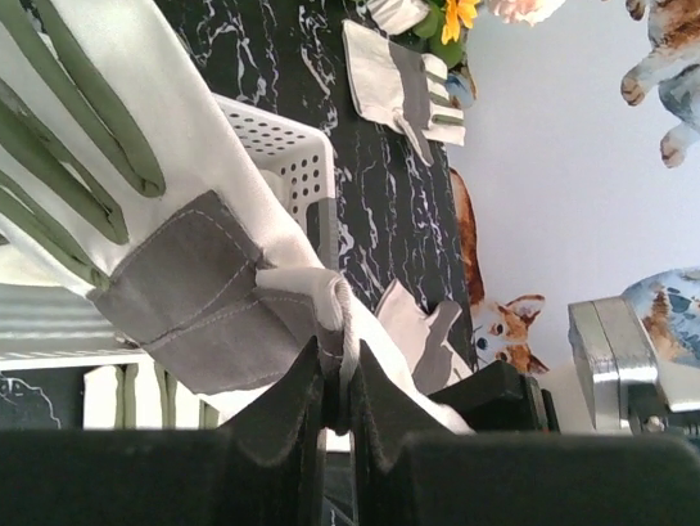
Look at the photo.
What is the depth value of pixel <393, 430>?
Answer:
The scene depth at pixel <393, 430> is 7.9 cm.
Range to pixel <469, 232>?
Answer:
The camera sees pixel <469, 232> at a depth of 87.0 cm.
the depth at pixel <437, 237>?
Answer:
The scene depth at pixel <437, 237> is 75.6 cm.
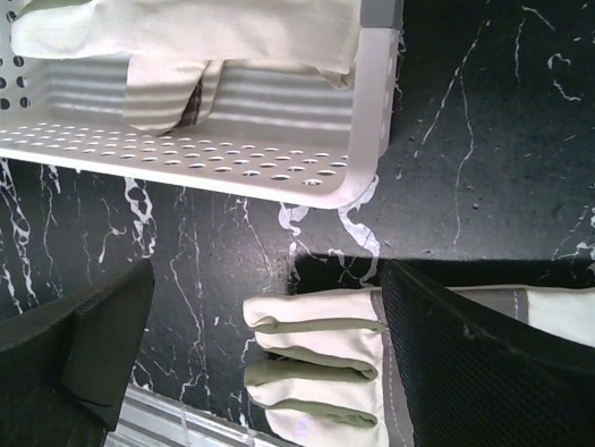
What is the depth value of pixel <41, 85>?
Answer:
The scene depth at pixel <41, 85> is 32.3 cm.
Range to pixel <456, 308>?
Answer:
The camera sees pixel <456, 308> at a depth of 10.1 cm.
the depth at pixel <96, 342>?
Answer:
The scene depth at pixel <96, 342> is 9.9 cm.
